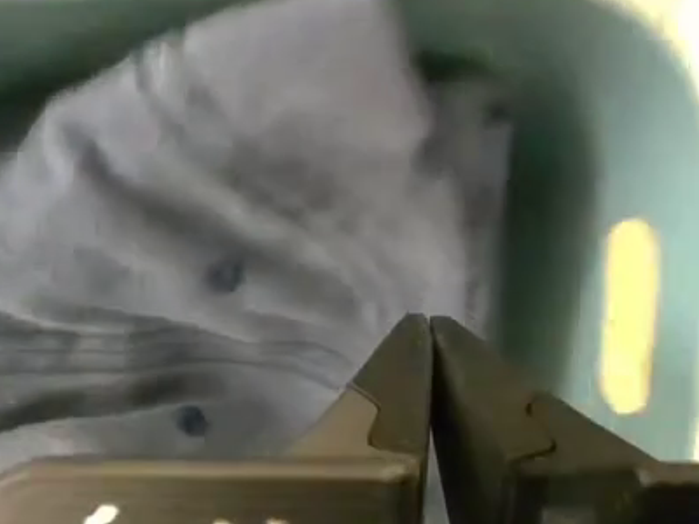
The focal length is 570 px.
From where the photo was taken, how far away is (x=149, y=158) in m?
0.152

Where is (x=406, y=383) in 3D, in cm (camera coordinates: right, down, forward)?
(0.8, 1.6, 7.6)

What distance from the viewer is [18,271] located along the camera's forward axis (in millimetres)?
158

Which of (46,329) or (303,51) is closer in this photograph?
(303,51)

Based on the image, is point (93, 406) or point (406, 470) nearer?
point (406, 470)

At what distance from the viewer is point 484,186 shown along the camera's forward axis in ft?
0.573

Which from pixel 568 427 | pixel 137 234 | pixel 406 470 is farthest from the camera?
pixel 137 234

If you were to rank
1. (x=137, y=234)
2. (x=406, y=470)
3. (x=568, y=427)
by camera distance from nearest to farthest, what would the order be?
(x=406, y=470) → (x=568, y=427) → (x=137, y=234)

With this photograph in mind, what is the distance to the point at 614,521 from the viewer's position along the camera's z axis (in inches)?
1.53

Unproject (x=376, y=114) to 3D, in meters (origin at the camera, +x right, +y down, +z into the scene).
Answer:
(0.007, -0.038, 0.146)

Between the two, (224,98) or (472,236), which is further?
(472,236)

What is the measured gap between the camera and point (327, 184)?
16.0cm

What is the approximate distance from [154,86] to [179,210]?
0.110 feet

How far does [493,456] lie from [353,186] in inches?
4.18

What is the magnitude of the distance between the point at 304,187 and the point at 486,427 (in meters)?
0.106

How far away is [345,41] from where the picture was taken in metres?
0.131

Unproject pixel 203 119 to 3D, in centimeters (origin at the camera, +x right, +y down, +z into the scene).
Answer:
(-3.7, -3.7, 14.7)

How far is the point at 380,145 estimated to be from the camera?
15.2cm

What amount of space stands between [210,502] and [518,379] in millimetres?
51

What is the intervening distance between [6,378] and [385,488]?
16.9 centimetres

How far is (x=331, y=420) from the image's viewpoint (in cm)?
6.6

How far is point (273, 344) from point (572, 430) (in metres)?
0.121

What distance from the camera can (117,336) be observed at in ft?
0.557
